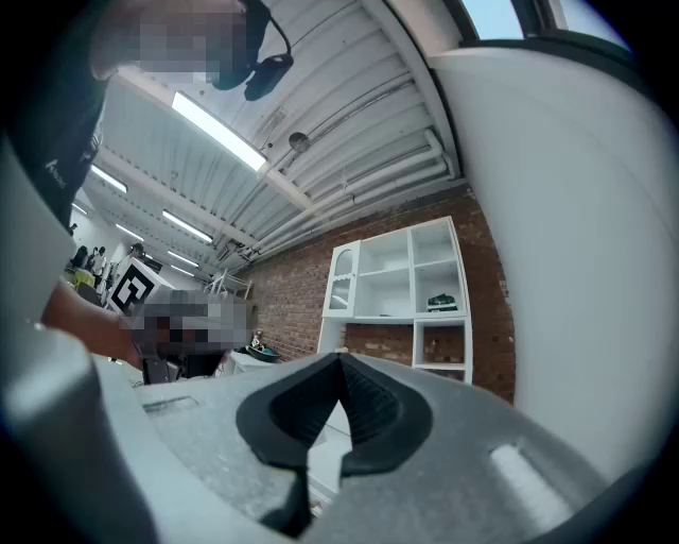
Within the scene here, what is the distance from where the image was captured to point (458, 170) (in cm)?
131.2

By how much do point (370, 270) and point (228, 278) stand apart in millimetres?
3215

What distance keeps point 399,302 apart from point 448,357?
538 mm

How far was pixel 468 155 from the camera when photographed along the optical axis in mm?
976

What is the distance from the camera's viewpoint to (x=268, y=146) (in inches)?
60.83

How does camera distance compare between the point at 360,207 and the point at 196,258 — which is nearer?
the point at 360,207

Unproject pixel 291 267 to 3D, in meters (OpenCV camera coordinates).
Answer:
(-0.809, -0.084, 2.626)

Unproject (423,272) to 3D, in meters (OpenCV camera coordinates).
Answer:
(0.584, 0.002, 1.035)

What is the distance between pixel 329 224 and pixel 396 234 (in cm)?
121.7

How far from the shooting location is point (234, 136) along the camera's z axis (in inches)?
44.16

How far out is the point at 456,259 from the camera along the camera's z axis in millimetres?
834

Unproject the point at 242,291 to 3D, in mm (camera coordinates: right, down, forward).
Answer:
(-2428, 487, 3649)

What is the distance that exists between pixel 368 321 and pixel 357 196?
1.393 meters

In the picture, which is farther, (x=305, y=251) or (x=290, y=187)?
(x=305, y=251)

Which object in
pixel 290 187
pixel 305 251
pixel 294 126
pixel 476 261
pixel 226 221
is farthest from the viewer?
pixel 226 221

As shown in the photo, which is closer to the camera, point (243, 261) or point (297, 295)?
point (297, 295)

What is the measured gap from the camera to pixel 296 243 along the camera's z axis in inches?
111.92

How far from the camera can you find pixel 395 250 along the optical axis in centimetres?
140.4

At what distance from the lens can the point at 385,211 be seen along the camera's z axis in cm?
182.5

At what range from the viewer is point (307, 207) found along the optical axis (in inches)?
89.24

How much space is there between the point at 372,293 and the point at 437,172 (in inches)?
50.65

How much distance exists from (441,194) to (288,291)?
2.374m

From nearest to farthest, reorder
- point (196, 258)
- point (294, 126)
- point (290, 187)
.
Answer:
1. point (294, 126)
2. point (290, 187)
3. point (196, 258)
